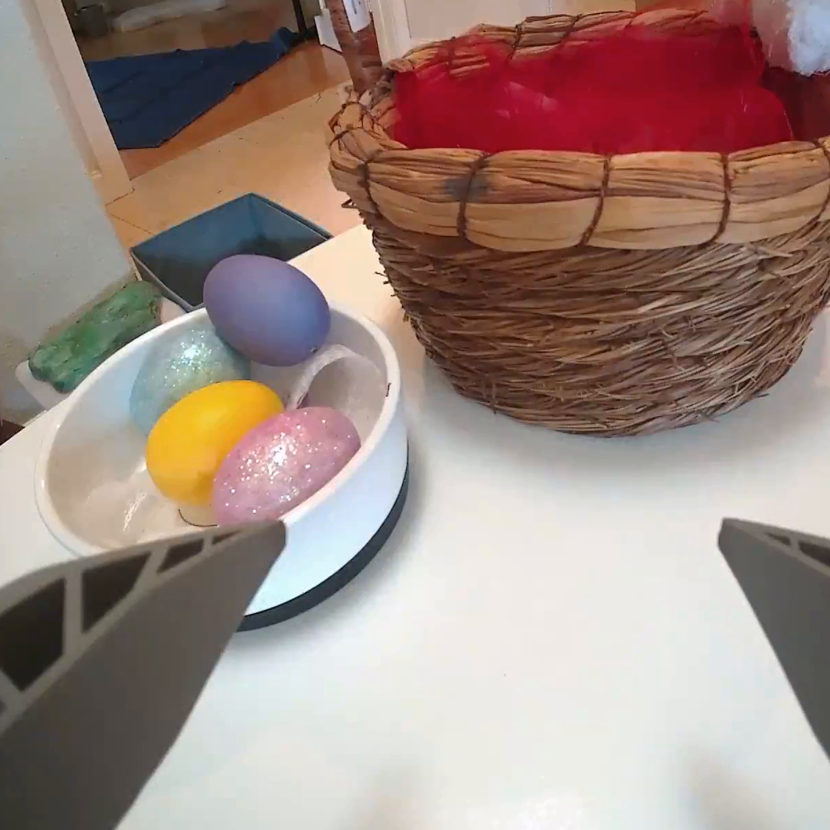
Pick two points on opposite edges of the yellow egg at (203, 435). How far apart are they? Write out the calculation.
True span ≈ 5.0 cm
Edge pixels: (159, 491), (248, 380)
Span in pixels = √((248 − 159)² + (491 − 380)²) = 142 px
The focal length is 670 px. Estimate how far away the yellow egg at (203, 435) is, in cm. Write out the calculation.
Distance from the camera = focal length × true span ÷ span in pixels = 670 × 5.0 ÷ 142 = 23.6 cm
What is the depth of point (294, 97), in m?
3.221
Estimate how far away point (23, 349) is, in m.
1.231
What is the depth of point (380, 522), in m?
0.242
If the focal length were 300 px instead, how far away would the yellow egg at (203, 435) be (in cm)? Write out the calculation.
Distance from the camera = focal length × true span ÷ span in pixels = 300 × 5.0 ÷ 142 = 10.6 cm
